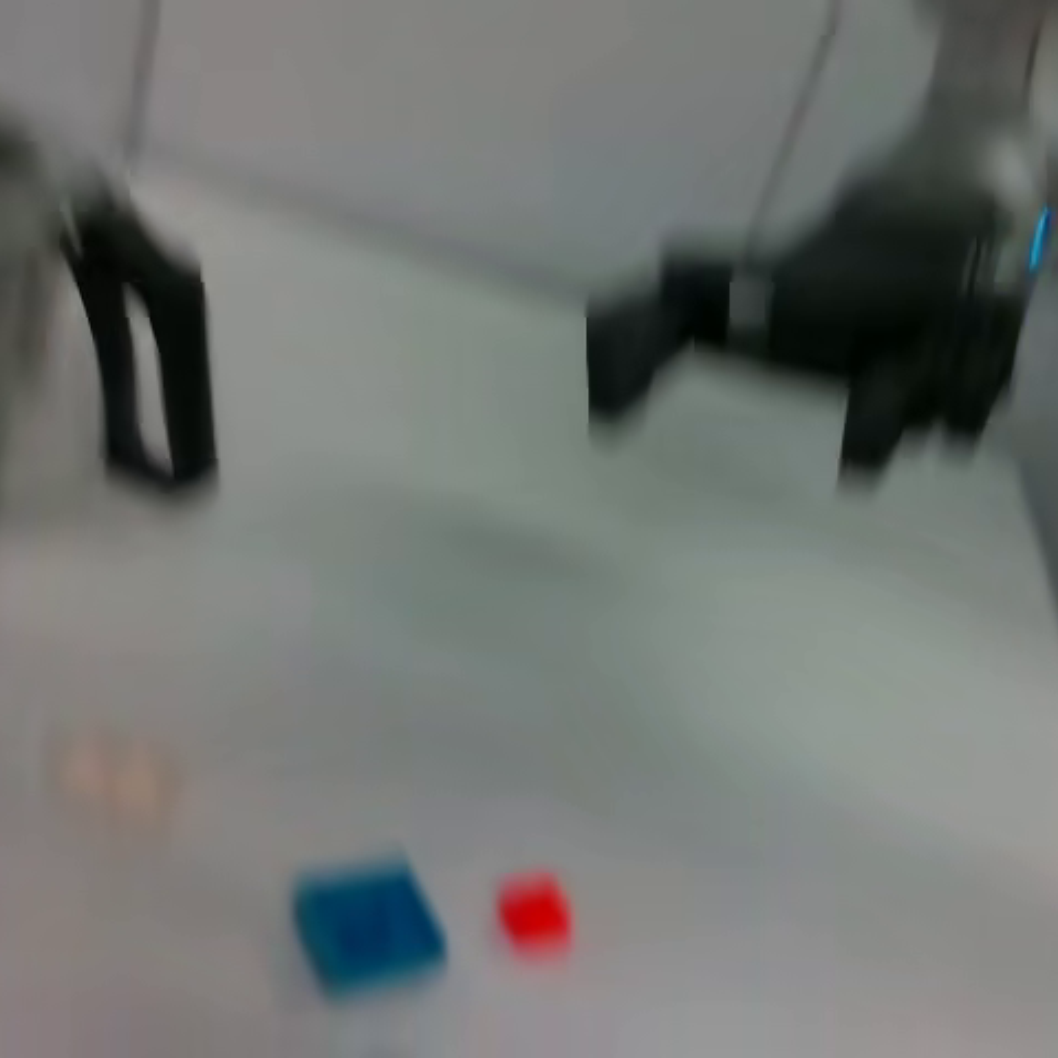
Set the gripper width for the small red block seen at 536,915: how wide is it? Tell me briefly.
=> Around 0.8 inches across.
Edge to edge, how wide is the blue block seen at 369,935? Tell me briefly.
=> Something like 1.4 inches.
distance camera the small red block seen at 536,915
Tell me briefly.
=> Estimated at 14.7 inches.
